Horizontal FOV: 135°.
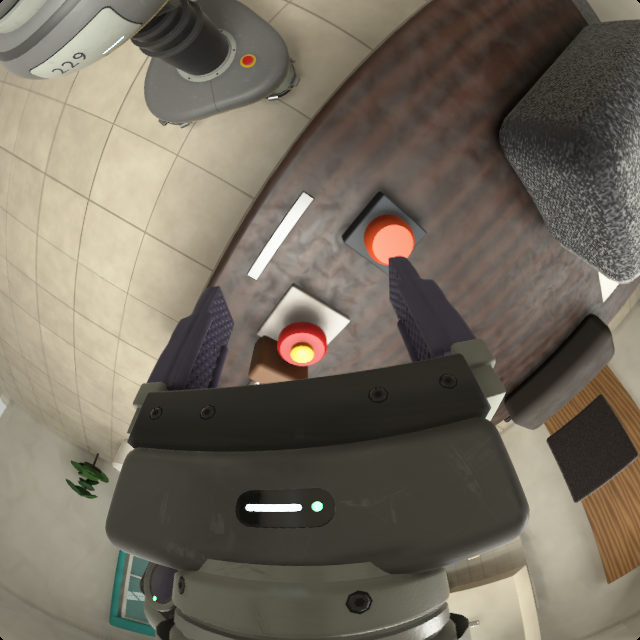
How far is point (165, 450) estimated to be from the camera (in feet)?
0.182

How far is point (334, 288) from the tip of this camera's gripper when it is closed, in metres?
0.295

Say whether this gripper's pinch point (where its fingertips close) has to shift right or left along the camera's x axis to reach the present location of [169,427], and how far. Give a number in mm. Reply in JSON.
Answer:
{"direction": "left", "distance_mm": 32}

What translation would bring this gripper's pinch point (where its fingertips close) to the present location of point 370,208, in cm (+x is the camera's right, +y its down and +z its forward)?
(7.6, -13.4, 18.9)

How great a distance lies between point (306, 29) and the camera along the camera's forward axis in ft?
1.964

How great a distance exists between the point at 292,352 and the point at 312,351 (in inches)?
1.21

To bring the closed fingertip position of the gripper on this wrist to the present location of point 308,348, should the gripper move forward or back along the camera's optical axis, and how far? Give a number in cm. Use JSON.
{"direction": "forward", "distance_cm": 25.6}

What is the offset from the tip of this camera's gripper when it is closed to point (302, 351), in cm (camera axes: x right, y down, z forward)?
(-1.8, 6.4, 25.5)

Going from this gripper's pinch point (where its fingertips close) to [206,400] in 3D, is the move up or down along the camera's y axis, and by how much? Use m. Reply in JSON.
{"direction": "down", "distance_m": 0.038}

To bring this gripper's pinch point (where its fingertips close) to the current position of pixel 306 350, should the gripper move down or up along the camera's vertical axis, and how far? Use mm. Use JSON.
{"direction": "down", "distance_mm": 62}

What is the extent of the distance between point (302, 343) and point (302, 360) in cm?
2.8

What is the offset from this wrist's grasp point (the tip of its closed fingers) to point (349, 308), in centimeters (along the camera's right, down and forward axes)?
(5.9, -0.4, 31.6)

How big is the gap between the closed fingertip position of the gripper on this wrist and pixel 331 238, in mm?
264

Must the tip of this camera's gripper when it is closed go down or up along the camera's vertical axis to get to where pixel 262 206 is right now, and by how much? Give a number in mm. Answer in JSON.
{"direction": "up", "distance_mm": 146}

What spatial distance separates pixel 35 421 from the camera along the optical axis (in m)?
2.206

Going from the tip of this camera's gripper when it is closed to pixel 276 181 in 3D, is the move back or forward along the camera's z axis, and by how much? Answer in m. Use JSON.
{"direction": "forward", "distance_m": 0.187}

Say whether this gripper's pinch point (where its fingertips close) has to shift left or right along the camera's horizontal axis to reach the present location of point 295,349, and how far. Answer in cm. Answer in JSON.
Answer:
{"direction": "left", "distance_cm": 2.9}

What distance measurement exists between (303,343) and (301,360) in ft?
0.093

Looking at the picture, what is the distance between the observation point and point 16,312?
4.017ft

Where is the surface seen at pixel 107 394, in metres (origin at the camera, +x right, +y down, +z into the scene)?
(-1.821, 0.639, 1.768)
